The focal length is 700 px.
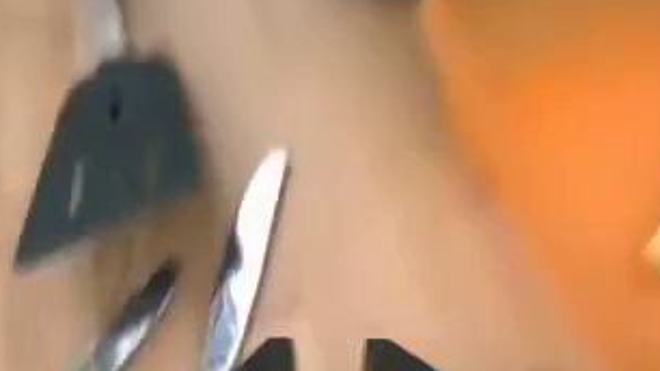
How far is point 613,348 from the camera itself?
262 mm

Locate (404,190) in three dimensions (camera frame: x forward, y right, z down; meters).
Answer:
(0.320, 0.033, 0.003)

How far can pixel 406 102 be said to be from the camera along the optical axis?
13.67 inches

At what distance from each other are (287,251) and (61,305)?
0.112 m

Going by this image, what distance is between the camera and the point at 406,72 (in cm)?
35.8

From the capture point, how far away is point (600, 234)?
289mm

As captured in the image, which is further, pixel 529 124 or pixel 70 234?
pixel 529 124

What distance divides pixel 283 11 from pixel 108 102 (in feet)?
0.364

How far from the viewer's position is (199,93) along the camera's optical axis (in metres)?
0.378

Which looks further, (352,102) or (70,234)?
(352,102)

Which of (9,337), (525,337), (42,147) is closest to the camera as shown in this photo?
(525,337)

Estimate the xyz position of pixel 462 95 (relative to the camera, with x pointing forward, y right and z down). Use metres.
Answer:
(0.343, 0.062, -0.042)

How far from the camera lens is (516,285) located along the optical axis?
11.19 inches

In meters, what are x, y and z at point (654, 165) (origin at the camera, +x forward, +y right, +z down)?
(0.302, 0.134, -0.008)

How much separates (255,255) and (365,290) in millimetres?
52

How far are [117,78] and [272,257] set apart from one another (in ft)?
0.462

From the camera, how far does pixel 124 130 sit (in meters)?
0.338

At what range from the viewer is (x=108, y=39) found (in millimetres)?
411

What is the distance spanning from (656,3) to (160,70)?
246 mm

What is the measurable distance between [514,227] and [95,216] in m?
0.175

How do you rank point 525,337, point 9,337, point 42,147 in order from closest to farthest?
point 525,337 → point 9,337 → point 42,147

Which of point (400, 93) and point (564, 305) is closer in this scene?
point (564, 305)

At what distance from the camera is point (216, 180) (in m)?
0.343
